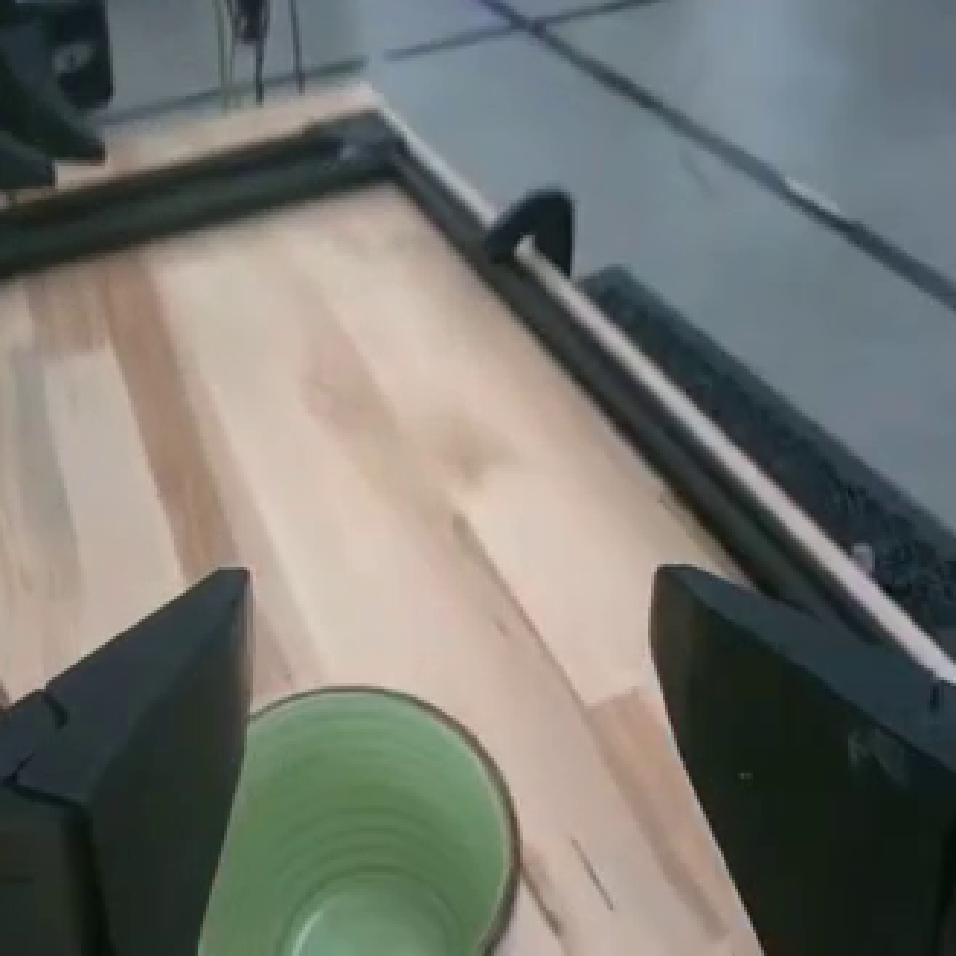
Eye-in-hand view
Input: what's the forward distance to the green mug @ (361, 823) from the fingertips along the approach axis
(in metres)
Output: About 0.122 metres along the axis.
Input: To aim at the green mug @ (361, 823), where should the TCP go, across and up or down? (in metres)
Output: 0.011 metres left and 0.147 metres down, roughly.
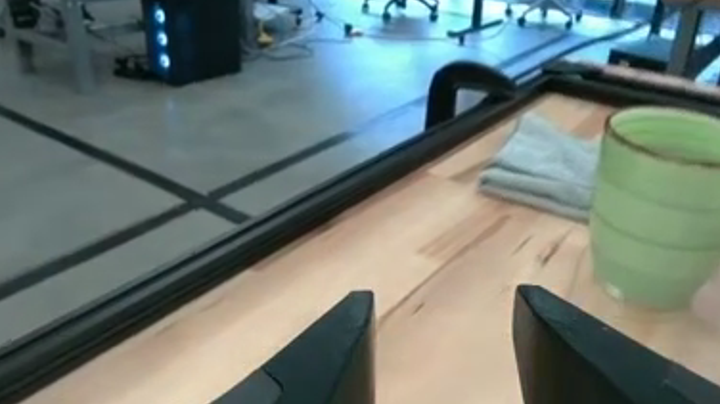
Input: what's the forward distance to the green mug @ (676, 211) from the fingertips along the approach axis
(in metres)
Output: About 0.211 metres along the axis.
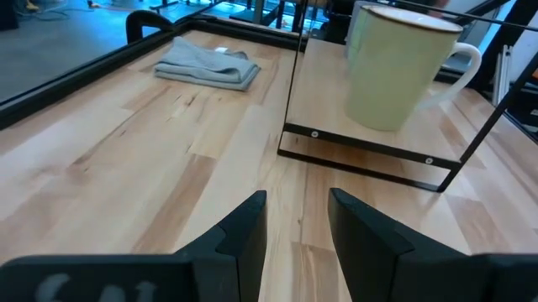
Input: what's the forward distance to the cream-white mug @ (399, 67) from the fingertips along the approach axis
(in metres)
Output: About 0.190 metres along the axis.
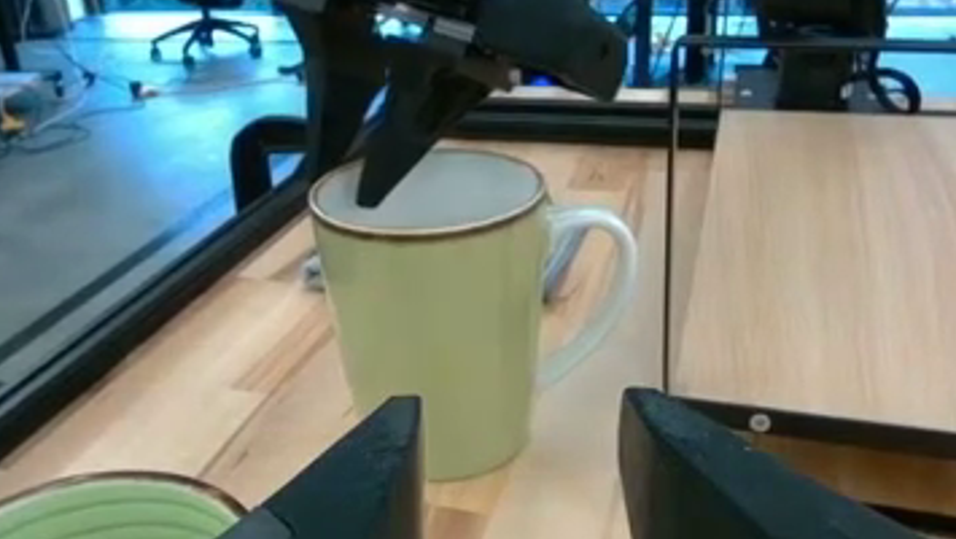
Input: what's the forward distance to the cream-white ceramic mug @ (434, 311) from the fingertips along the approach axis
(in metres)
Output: About 0.204 metres along the axis.
